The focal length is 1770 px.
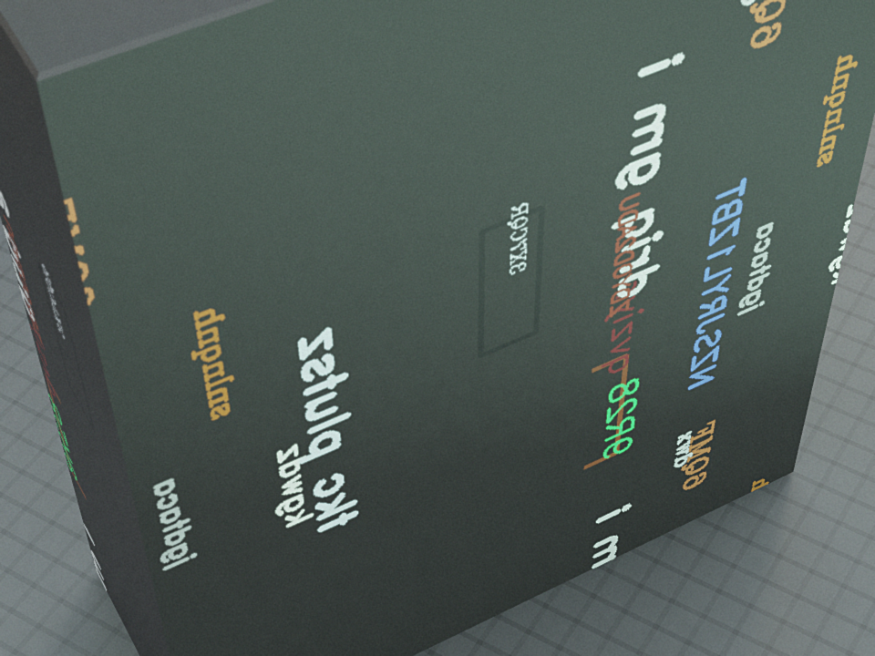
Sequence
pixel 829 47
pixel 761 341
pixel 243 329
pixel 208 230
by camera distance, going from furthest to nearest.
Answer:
1. pixel 761 341
2. pixel 829 47
3. pixel 243 329
4. pixel 208 230

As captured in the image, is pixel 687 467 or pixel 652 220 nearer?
pixel 652 220

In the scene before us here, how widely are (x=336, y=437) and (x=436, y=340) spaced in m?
0.028

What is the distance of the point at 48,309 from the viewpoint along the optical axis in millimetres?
332

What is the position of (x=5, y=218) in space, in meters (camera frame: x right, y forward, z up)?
(-0.082, 0.338, 0.021)

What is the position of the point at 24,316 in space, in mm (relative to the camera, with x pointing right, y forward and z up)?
(-115, 493, 3)

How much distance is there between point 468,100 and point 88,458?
11.9 cm

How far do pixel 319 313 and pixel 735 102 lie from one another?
0.090 m

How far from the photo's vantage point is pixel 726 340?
1.291 ft

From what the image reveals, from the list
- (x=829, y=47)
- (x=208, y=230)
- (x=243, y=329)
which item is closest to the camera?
(x=208, y=230)

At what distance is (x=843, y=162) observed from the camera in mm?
370

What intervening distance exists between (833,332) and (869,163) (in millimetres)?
71

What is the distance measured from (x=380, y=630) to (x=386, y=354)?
3.63 inches

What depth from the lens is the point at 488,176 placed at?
1.035 ft

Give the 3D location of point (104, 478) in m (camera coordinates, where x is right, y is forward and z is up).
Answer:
(-0.066, 0.353, -0.030)

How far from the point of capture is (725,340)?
15.49 inches

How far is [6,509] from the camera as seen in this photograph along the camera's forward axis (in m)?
0.448

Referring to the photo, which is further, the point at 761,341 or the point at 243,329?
the point at 761,341

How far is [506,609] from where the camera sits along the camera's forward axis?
425 millimetres

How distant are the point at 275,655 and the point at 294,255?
0.119m

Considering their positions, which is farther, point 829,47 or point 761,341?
point 761,341

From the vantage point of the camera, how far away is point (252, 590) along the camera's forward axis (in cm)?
36.6

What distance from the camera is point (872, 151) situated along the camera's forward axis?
1.753 ft
